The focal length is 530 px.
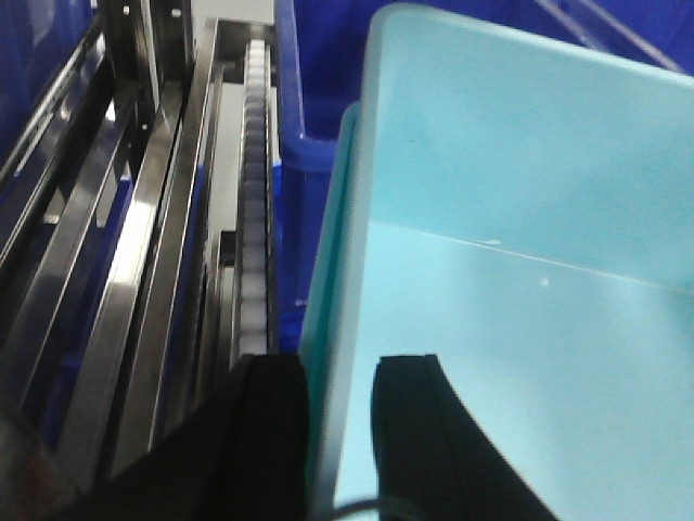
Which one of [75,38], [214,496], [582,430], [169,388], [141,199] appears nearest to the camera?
[214,496]

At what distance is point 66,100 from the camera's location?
24.71 inches

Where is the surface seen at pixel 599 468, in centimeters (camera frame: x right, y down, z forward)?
(10.4, 9.1, 21.3)

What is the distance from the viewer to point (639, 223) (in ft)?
0.80

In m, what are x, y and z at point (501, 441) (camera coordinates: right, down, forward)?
(0.068, 0.083, 0.220)

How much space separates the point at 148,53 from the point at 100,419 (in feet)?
1.77

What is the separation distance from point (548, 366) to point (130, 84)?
67.0 centimetres

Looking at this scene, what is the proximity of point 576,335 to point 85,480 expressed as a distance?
0.28 m

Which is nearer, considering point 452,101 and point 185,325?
point 452,101

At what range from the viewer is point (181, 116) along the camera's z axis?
697mm

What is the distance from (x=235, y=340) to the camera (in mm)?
438

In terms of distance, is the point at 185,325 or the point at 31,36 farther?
the point at 31,36

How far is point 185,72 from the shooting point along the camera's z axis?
0.76m

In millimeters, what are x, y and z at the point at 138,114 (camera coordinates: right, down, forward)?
(-259, -162, 708)

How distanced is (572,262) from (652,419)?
0.07 m

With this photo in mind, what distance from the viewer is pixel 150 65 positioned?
2.413ft

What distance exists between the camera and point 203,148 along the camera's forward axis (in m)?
0.64

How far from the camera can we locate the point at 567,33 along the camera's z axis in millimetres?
559

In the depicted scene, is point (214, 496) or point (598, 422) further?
point (598, 422)

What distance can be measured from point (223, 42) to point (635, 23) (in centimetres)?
63.7

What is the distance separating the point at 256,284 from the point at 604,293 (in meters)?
0.29

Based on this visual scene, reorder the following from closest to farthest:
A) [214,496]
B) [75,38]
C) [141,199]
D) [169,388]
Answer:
[214,496]
[169,388]
[141,199]
[75,38]

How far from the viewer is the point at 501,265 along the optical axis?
0.25 meters
